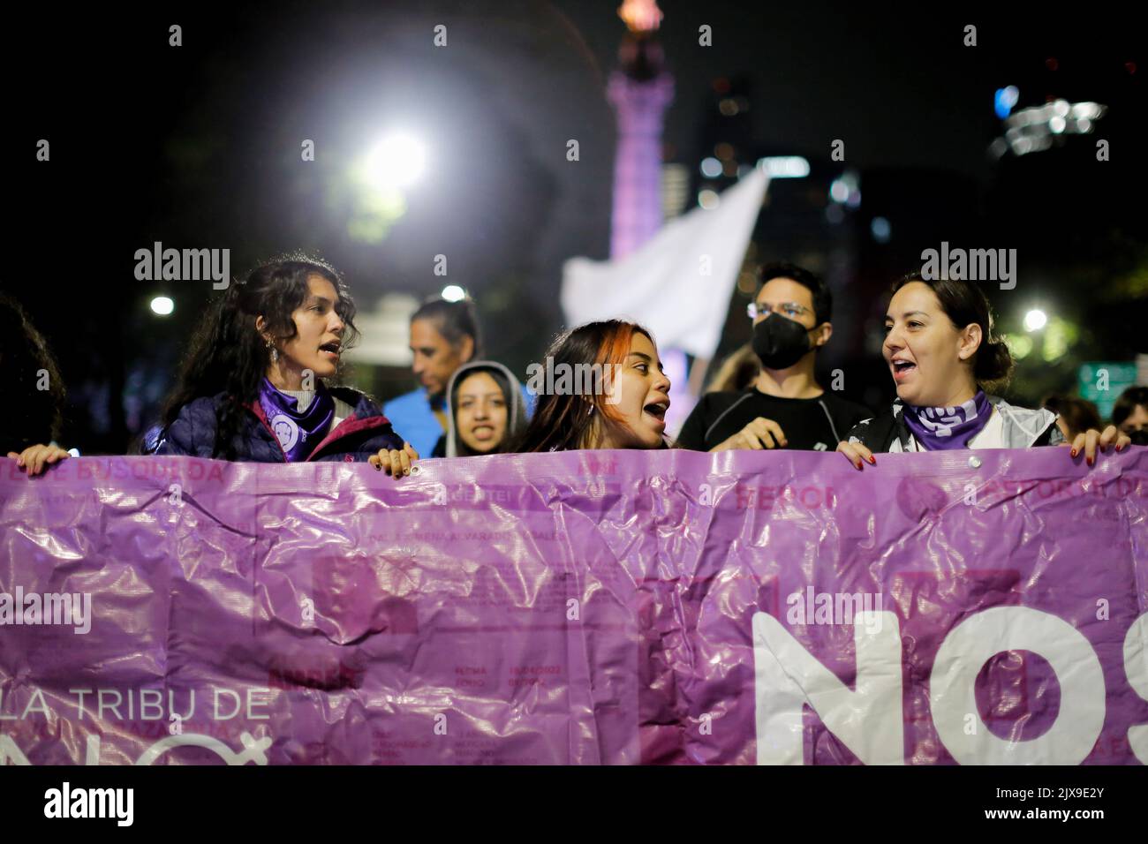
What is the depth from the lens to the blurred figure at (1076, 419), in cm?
580.9
